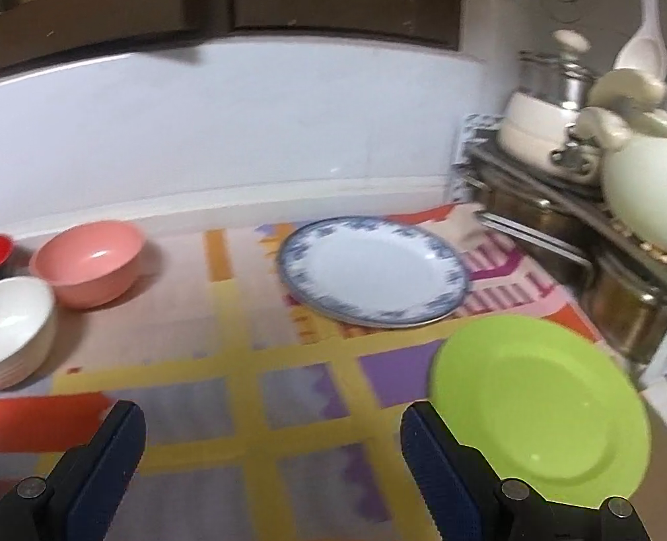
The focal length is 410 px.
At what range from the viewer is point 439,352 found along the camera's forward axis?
13.12 inches

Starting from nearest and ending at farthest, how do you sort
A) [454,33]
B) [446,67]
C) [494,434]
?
1. [494,434]
2. [446,67]
3. [454,33]

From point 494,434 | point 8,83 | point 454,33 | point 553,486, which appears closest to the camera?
point 553,486

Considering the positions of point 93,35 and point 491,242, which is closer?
point 93,35

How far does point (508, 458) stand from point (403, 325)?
15.5cm

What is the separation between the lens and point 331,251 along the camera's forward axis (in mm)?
487

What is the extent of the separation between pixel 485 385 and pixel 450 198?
0.342 m

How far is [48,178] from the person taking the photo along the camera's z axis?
0.396m

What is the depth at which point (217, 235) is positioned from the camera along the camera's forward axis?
19.28 inches

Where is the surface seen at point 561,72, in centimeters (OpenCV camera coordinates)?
(28.5, -24.0, 39.6)

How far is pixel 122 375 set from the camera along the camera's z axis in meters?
0.302

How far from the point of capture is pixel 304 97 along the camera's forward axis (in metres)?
0.468

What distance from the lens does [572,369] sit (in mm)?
343

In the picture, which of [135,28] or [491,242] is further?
[491,242]

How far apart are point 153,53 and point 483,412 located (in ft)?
1.584

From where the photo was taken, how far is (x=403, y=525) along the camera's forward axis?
222mm

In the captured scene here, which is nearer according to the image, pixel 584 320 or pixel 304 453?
pixel 304 453

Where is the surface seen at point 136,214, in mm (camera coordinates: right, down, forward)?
(-242, -73, 460)

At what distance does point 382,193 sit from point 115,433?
0.517 metres

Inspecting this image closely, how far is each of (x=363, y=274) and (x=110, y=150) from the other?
0.330 metres

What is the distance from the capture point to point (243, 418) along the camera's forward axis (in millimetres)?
284

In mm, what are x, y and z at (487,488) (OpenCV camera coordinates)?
(35, 46, 74)

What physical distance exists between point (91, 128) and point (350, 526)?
0.471m
